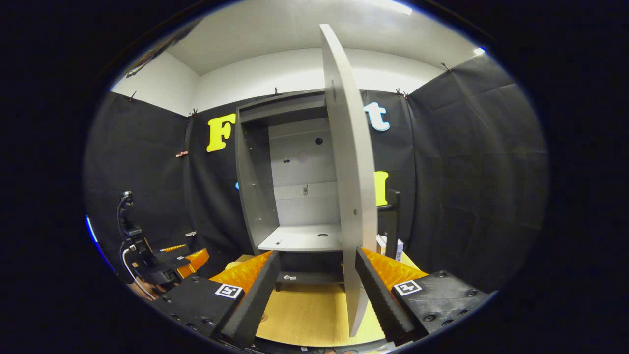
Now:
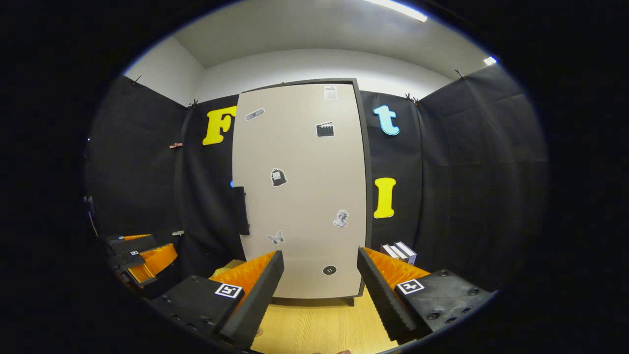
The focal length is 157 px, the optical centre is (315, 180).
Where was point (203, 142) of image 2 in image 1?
[207, 149]
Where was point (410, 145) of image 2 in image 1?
[402, 139]
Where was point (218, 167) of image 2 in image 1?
[223, 171]
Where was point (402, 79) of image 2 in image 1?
[394, 74]
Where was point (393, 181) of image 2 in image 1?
[385, 174]
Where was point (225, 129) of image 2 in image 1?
[226, 135]
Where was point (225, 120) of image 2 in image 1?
[225, 127]
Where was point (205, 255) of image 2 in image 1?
[216, 252]
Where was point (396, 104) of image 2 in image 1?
[386, 100]
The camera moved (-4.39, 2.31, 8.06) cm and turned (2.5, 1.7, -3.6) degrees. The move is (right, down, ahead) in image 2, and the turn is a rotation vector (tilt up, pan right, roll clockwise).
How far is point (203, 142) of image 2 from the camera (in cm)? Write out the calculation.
Match in image 1: (207, 149)
Lens distortion: too large to triangulate
Depth ≈ 80.8 cm
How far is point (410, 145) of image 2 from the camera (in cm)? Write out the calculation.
Match in image 1: (402, 139)
Lens distortion: too large to triangulate
Depth ≈ 86.5 cm
